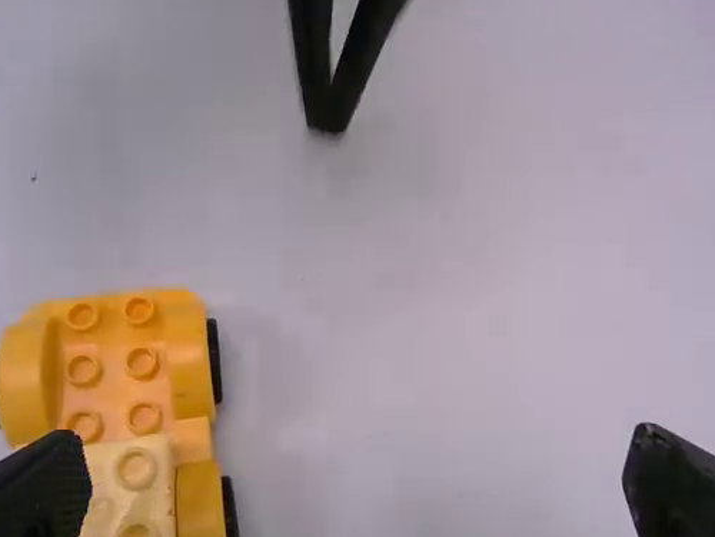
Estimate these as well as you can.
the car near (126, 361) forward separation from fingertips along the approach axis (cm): 5.8
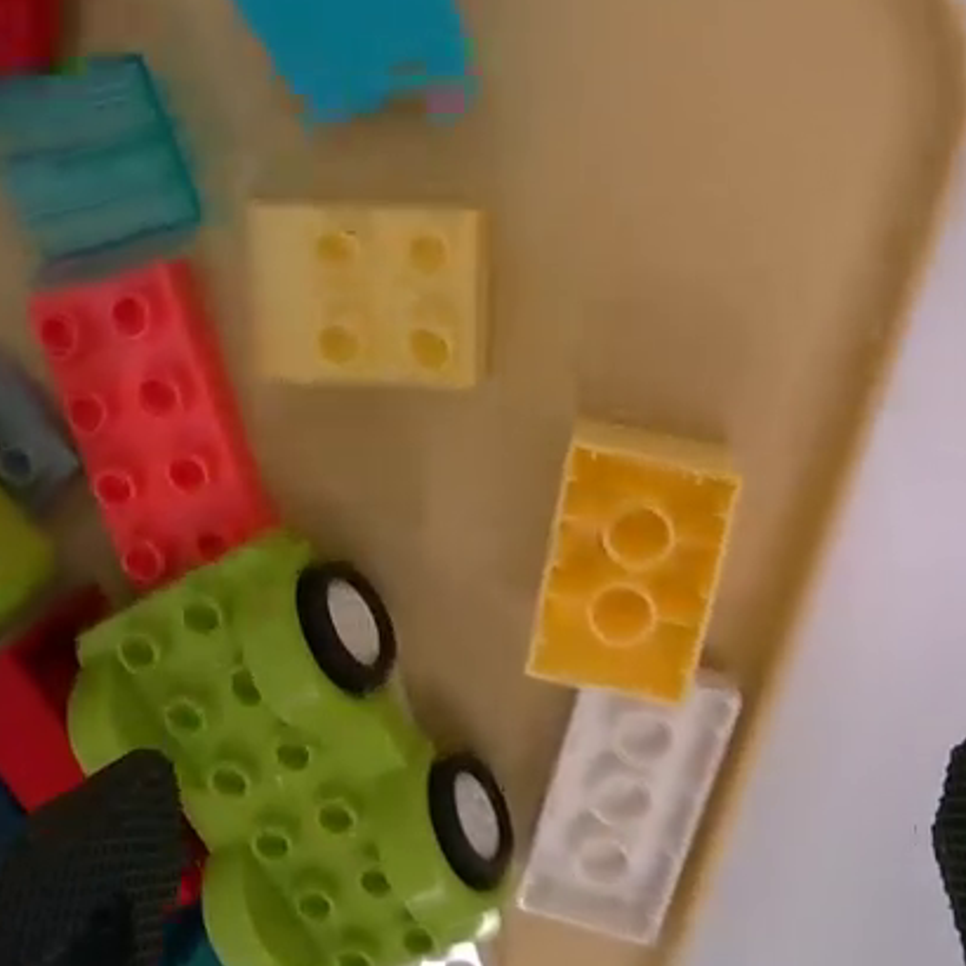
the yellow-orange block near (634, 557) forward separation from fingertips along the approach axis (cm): 7.6
